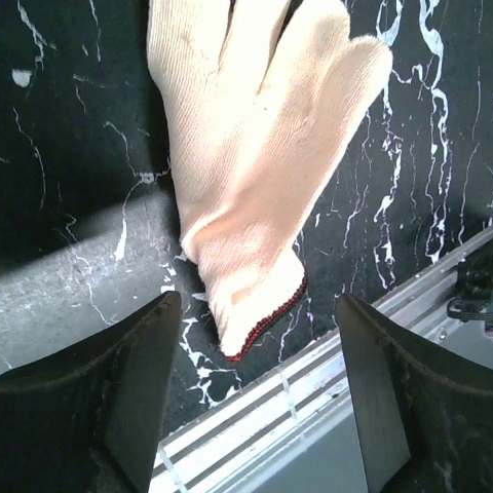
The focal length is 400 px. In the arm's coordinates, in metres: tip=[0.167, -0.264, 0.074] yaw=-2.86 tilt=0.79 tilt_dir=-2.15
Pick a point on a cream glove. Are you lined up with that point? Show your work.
Cream glove: pixel (263, 120)
Where the gripper would land, going straight down: (197, 259)
Gap right in the picture ≈ 0.040 m
Gap up in the picture ≈ 0.059 m
Picture right, in the arm's axes = (cos(yaw), sin(yaw)) = (cos(-2.86), sin(-2.86)) = (-0.961, -0.278)
Picture up, in the arm's axes = (-sin(yaw), cos(yaw)) = (0.278, -0.961)
Move = gap right * picture right + gap up * picture up = 0.040 * (-0.961, -0.278) + 0.059 * (0.278, -0.961) = (-0.022, -0.068) m
Goal = tip + move = (0.167, -0.264) + (-0.022, -0.068) = (0.145, -0.332) m
Length of the move = sqrt((-0.022)^2 + (-0.068)^2) = 0.071 m
Lined up (within 0.02 m)? 0.071 >= 0.02, so no
